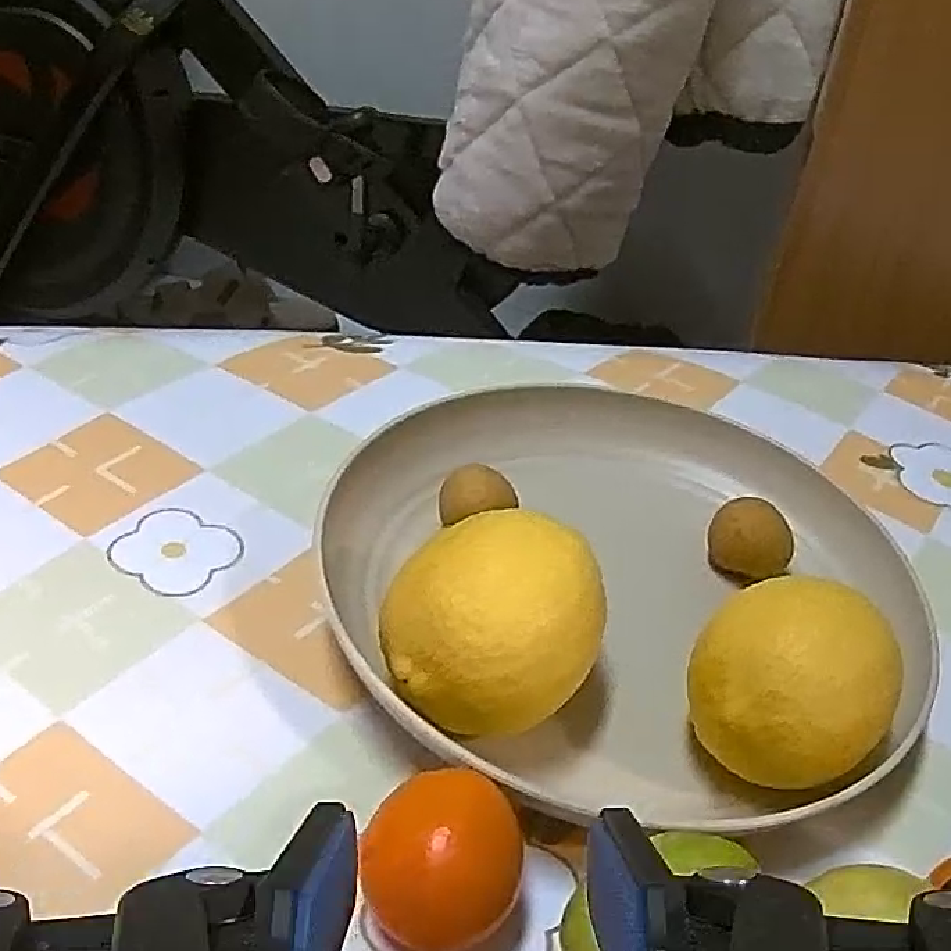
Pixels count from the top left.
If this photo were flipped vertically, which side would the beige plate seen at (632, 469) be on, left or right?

right

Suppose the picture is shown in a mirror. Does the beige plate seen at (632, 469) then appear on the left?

yes

